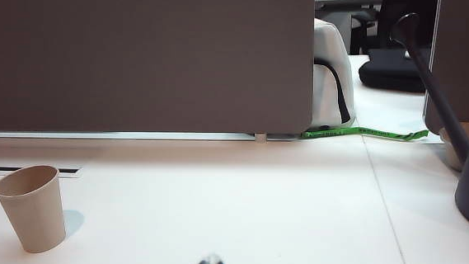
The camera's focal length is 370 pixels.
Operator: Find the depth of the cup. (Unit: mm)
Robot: 450 millimetres
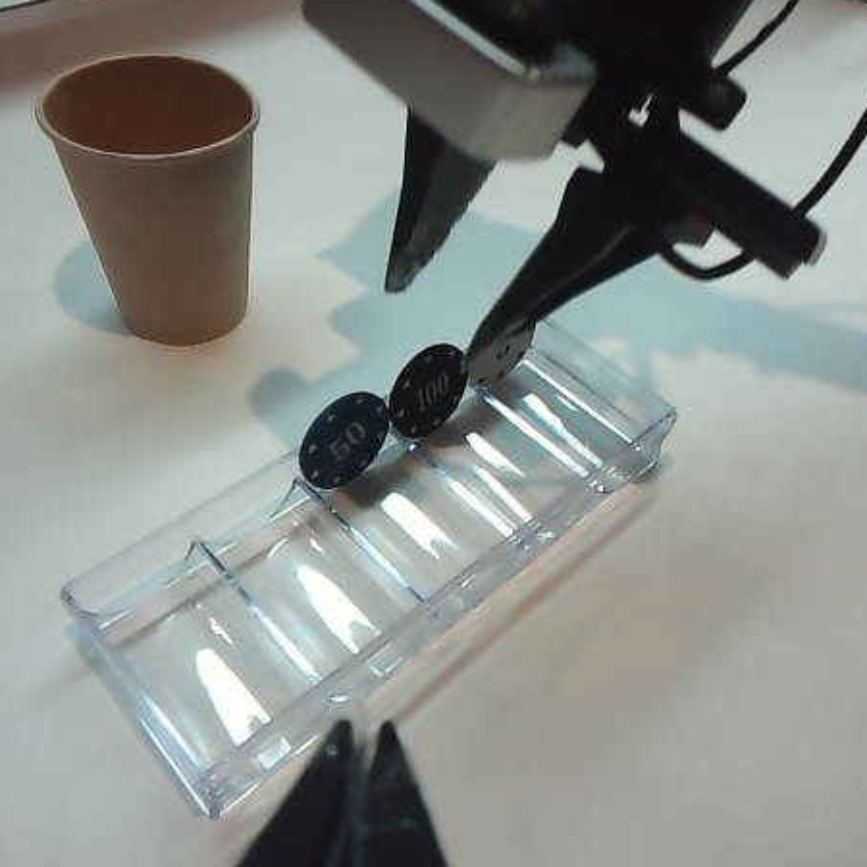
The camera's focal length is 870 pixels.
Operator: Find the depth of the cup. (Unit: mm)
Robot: 295 millimetres
